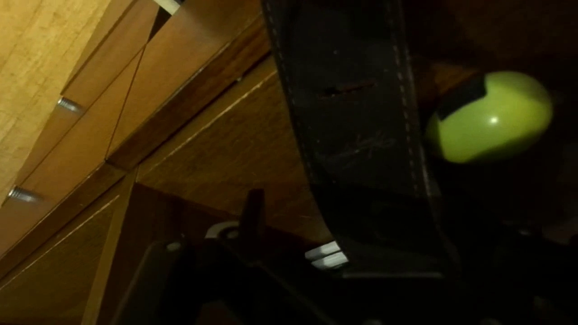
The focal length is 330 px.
Operator: How do the surface at (443, 43) and the surface at (172, 187) compare, which is closer to the camera?
Robot: That's the surface at (443, 43).
Operator: The surface at (78, 176) vs the surface at (228, 84): how much deeper into the scene is the first? Roughly is fine.
Robot: The surface at (78, 176) sits 63 millimetres further back.
Operator: Tell me the distance between the camera and the surface at (117, 122). Roughly is fine.
Robot: 215 millimetres from the camera.
Operator: Could you figure out which of the surface at (90, 58) and the surface at (100, 174) is farther away?
Robot: The farther one is the surface at (90, 58).
Operator: If you measured straight from the surface at (443, 43) to the surface at (100, 174) with a ruler, what would you get? Roughly is fine.
Robot: They're about 201 millimetres apart.
